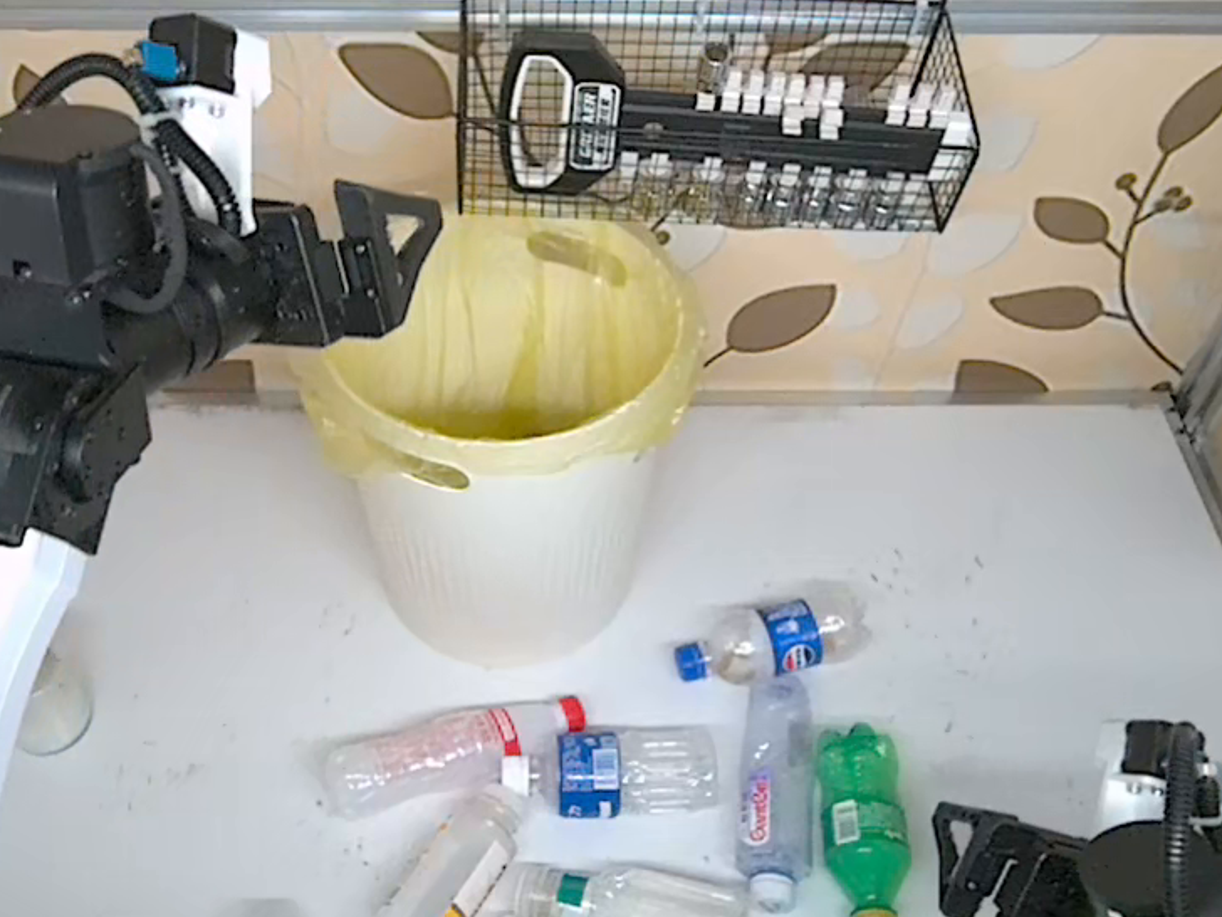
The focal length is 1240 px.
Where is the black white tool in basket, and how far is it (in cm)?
(574, 123), 85.3 cm
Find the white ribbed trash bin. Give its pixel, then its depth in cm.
(543, 566), 92.4 cm
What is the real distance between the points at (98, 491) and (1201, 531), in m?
1.016
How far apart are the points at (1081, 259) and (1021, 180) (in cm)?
12.2
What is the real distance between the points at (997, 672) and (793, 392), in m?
0.351
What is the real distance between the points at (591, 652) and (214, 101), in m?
0.608
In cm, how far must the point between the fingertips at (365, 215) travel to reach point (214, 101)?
11.6
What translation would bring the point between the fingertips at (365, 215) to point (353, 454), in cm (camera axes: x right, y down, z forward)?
-3.5, 11.3, 20.2
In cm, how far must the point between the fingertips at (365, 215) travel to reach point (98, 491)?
25.3
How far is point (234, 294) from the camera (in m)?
0.546
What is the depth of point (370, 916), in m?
0.885
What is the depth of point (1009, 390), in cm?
123.8
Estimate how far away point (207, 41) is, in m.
0.531
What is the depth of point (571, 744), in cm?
91.6
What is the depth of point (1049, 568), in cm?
109.5
